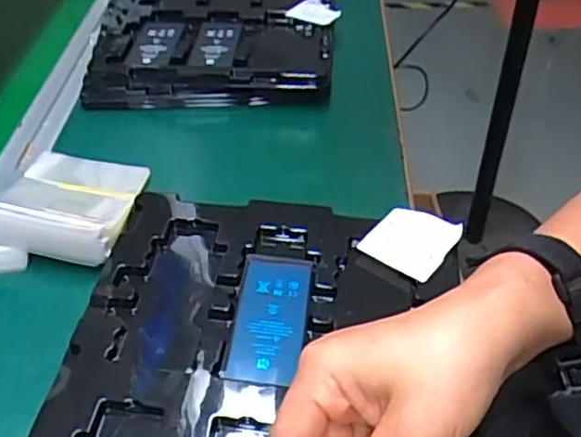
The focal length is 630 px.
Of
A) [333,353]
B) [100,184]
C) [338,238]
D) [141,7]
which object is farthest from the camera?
[141,7]

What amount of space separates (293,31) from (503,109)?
27.15 inches

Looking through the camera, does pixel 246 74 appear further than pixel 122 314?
Yes

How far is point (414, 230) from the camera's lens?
1.485 ft

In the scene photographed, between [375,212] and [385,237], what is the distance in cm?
2.3

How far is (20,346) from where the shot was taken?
0.37 metres

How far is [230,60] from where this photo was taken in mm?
589

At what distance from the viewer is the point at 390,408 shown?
269 millimetres

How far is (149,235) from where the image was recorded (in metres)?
0.44

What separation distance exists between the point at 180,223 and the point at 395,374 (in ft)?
0.73

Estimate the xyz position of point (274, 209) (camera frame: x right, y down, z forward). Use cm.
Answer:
(-1.2, -0.6, 45.8)

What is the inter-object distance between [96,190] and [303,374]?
0.26 metres

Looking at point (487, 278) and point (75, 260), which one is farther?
point (75, 260)

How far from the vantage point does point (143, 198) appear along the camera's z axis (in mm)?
460

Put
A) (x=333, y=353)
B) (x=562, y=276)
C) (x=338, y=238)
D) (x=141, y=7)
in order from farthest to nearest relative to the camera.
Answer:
1. (x=141, y=7)
2. (x=338, y=238)
3. (x=562, y=276)
4. (x=333, y=353)

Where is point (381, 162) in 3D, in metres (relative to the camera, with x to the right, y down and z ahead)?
(0.074, -0.045, 0.532)

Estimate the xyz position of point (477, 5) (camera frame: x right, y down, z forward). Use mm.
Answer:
(601, -687, 2129)

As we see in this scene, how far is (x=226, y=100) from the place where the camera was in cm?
58.0

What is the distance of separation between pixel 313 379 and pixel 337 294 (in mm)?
133

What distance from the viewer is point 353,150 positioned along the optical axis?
1.812 ft

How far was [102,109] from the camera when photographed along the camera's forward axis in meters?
0.57

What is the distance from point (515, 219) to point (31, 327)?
4.204ft

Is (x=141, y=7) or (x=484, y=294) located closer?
(x=484, y=294)
